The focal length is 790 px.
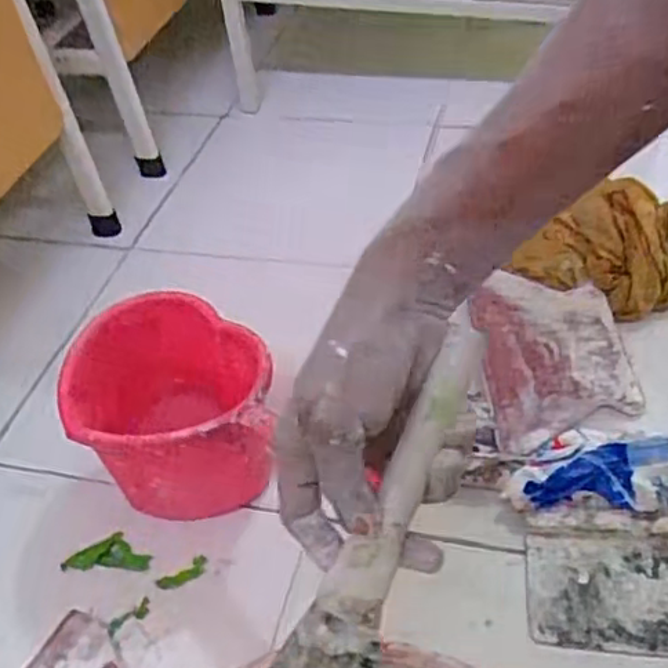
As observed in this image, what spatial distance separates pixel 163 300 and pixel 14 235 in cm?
37.1

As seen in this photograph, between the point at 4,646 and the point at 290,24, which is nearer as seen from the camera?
the point at 4,646

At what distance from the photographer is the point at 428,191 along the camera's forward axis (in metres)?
0.367

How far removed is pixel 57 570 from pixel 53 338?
0.344 meters

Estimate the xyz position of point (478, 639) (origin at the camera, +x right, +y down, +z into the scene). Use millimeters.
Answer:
(96, 202, 521)

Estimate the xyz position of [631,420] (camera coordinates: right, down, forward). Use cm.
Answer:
(23.9, 6.9, 62.7)

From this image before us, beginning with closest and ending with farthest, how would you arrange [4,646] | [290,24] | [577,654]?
1. [577,654]
2. [4,646]
3. [290,24]

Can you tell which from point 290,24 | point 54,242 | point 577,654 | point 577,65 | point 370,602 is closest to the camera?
point 577,65

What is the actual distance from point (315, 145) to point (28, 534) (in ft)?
2.069

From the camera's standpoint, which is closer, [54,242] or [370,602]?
[370,602]

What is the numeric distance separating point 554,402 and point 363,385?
34.2 cm

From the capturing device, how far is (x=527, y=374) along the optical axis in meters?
0.664

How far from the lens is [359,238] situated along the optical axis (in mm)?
1125

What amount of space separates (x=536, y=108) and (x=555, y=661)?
0.355m

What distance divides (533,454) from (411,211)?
29.4 centimetres

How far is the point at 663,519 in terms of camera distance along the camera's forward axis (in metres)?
0.555

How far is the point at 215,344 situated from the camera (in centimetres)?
60.2

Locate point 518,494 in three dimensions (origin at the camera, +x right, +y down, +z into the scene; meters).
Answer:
(0.137, 0.118, 0.578)

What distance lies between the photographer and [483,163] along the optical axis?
360 mm

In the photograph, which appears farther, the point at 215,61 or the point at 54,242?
the point at 215,61

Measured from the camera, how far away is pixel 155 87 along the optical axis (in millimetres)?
1062

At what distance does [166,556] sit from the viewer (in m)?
0.592

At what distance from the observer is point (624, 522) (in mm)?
559
